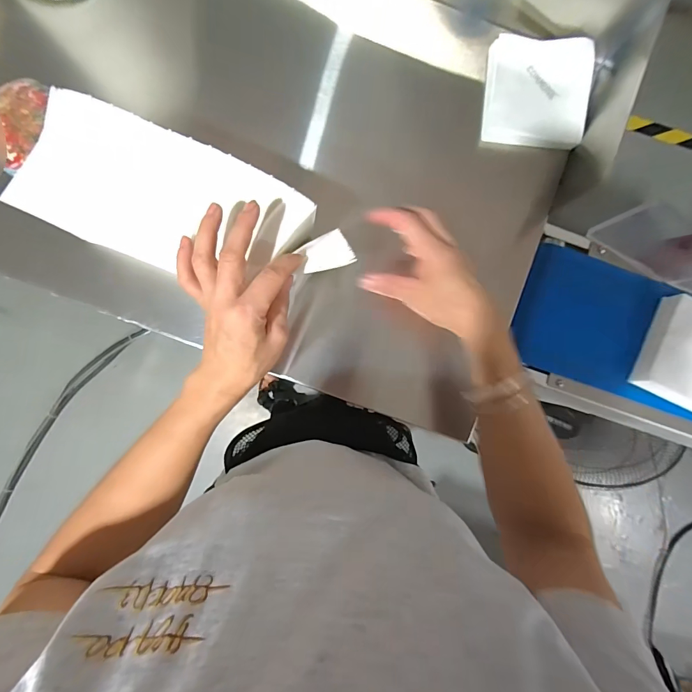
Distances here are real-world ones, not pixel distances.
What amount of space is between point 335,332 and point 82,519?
1.973 feet

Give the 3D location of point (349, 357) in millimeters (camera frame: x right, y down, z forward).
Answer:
(8, 27, 871)

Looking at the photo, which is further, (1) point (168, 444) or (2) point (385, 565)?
(1) point (168, 444)

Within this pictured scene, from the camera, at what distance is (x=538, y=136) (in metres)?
0.458

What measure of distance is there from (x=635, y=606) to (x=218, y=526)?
5.650 ft

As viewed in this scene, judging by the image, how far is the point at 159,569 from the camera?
0.199 metres

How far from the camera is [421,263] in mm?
351

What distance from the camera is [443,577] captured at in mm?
204

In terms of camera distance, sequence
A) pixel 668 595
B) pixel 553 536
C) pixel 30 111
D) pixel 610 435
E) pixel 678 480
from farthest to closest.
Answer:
1. pixel 668 595
2. pixel 678 480
3. pixel 610 435
4. pixel 30 111
5. pixel 553 536

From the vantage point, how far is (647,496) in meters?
1.348

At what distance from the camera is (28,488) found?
4.193ft

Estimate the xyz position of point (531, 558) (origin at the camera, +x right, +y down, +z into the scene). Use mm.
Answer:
(156, 180, 317)

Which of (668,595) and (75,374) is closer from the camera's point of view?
(75,374)

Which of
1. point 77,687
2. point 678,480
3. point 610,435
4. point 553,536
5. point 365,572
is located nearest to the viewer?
point 77,687

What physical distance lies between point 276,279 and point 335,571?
21.1 cm

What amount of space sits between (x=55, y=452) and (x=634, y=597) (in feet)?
6.764

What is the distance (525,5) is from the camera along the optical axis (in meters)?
0.432

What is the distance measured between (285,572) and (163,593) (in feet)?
0.198

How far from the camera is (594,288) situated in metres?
0.480

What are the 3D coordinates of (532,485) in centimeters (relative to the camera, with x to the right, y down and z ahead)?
(16.5, 12.3, 33.3)

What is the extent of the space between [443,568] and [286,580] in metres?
0.086

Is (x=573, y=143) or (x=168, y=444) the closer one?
(x=168, y=444)

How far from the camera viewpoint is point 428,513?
0.258m
